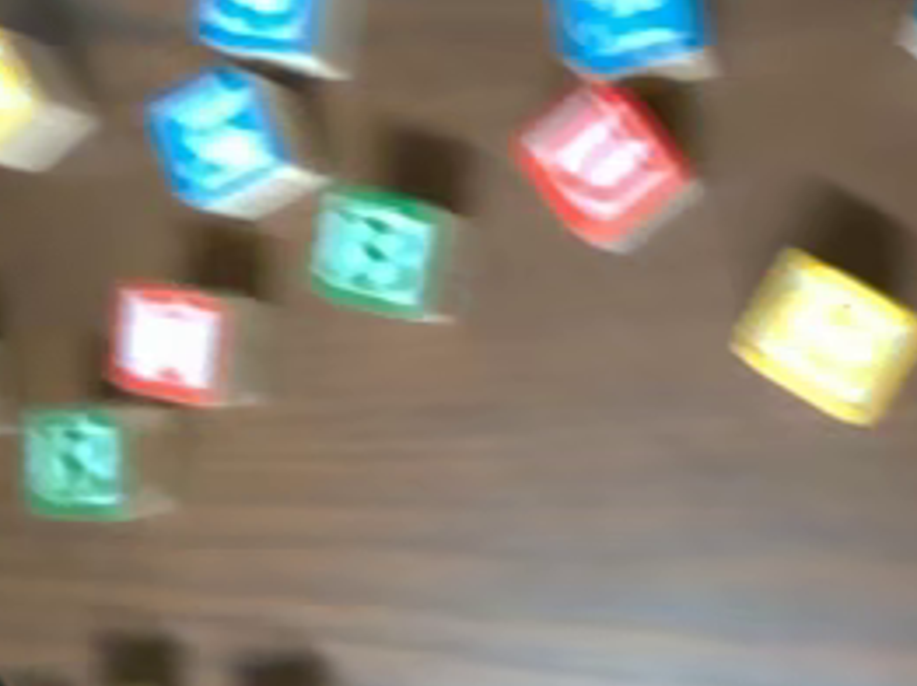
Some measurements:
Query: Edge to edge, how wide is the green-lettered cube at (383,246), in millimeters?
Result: 39 mm
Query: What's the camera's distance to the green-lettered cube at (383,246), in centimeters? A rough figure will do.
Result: 30 cm
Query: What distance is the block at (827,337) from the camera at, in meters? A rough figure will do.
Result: 0.28 m
